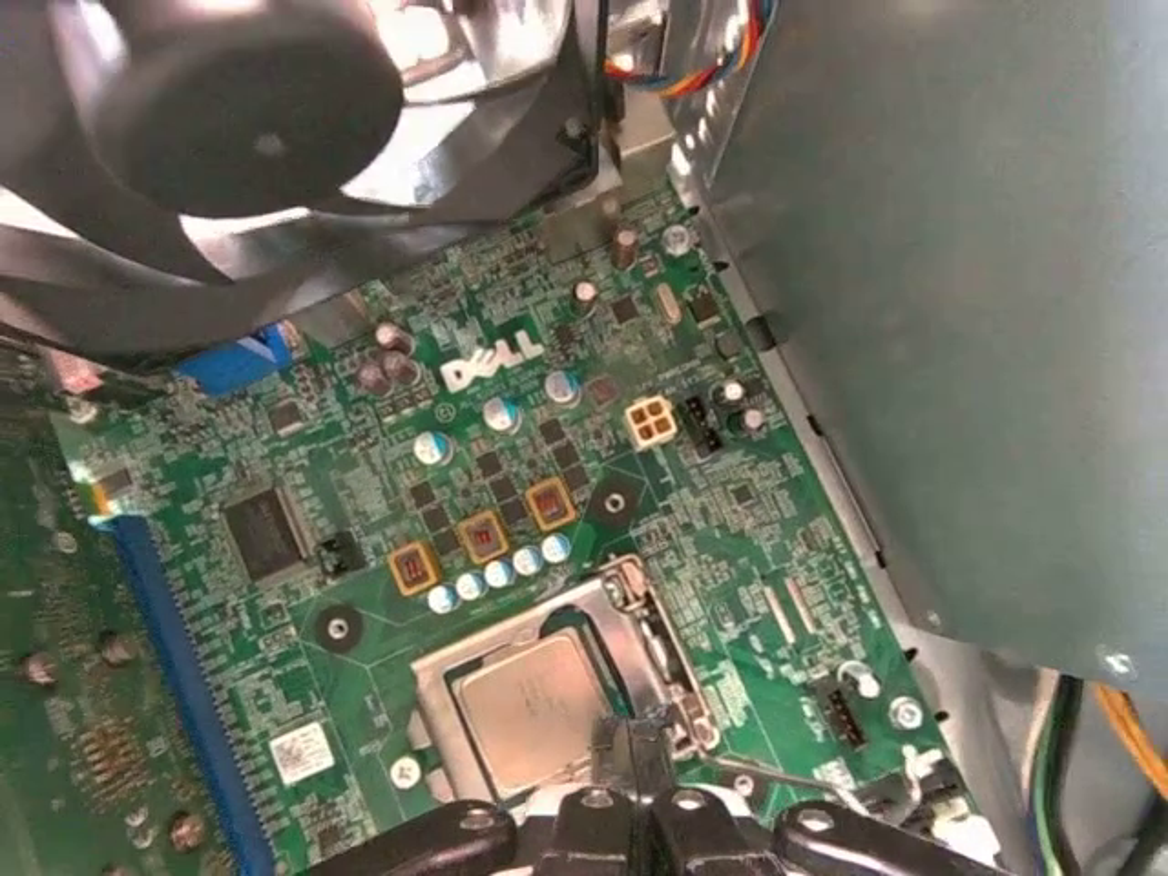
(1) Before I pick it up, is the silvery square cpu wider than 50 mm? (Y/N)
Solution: N.
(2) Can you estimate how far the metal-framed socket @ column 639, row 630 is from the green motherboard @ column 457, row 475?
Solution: 59 mm.
